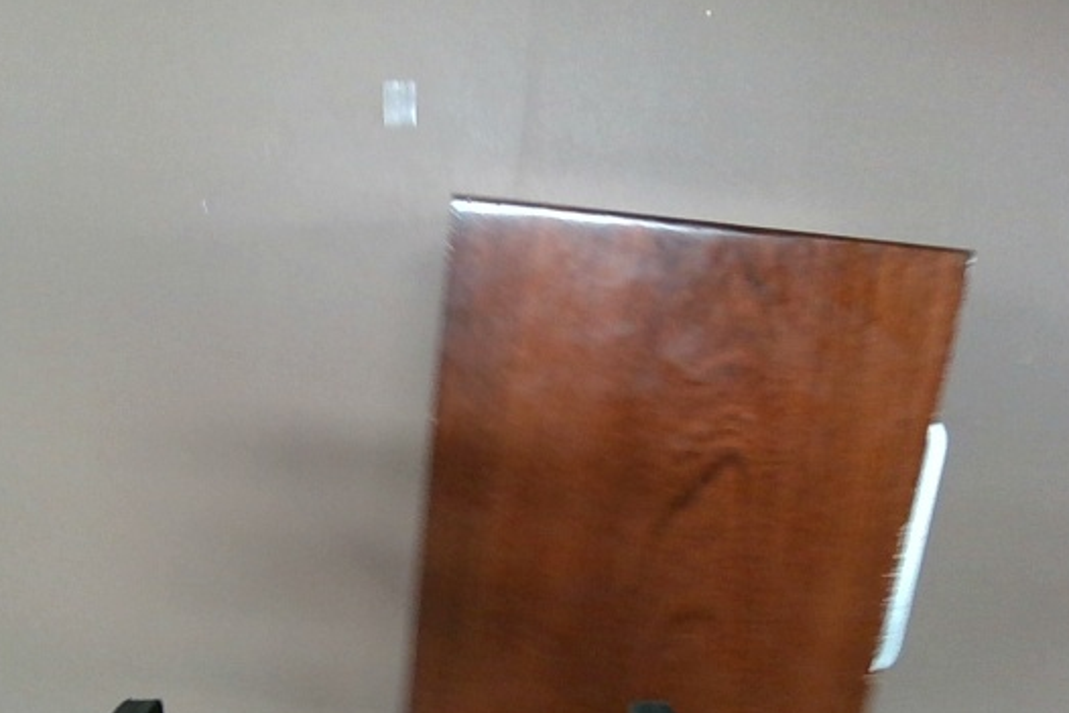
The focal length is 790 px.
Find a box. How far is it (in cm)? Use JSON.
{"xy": [685, 514], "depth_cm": 41.2}
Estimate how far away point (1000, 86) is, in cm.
55.2
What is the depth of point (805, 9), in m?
0.549
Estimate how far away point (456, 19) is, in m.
0.563
